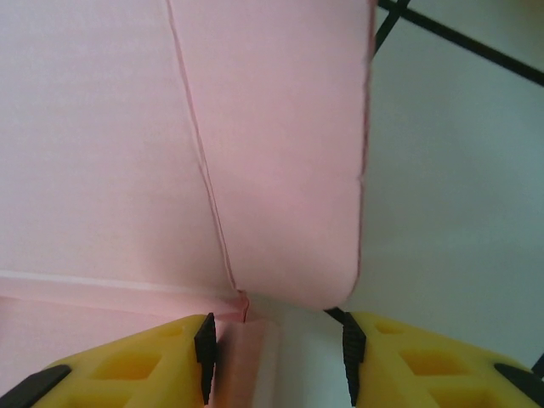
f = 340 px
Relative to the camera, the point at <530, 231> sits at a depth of 104 millimetres.
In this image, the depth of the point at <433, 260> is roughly 111 millimetres.
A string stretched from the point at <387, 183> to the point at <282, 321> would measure 62 millimetres.
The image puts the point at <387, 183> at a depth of 115 millimetres.
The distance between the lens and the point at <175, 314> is 122 millimetres.
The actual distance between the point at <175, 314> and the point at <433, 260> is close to 92 millimetres.
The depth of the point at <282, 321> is 122 millimetres.
